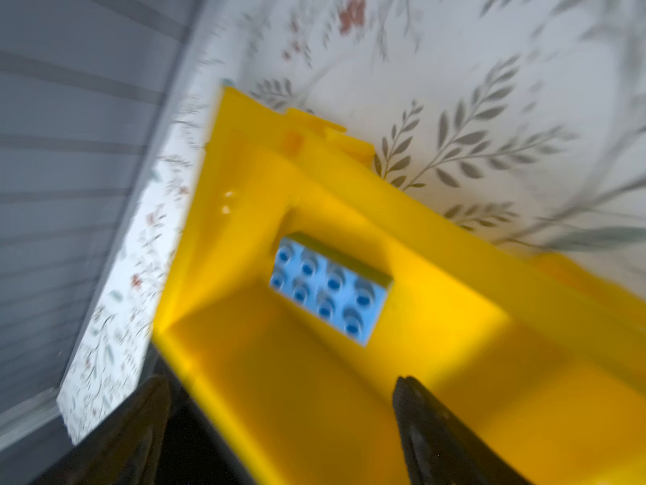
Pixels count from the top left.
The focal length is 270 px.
Q: How long is a straight line from the fingertips to the blue lego at pixel (330, 283)? (in inches) No need to be exact.
A: 2
Q: State whether the yellow bin at pixel (564, 386) appears left or right of the gripper.
A: right
